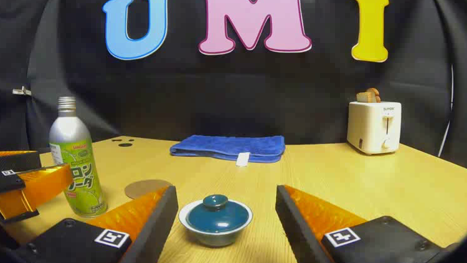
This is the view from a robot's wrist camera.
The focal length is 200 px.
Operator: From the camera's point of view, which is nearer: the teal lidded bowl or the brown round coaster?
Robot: The teal lidded bowl
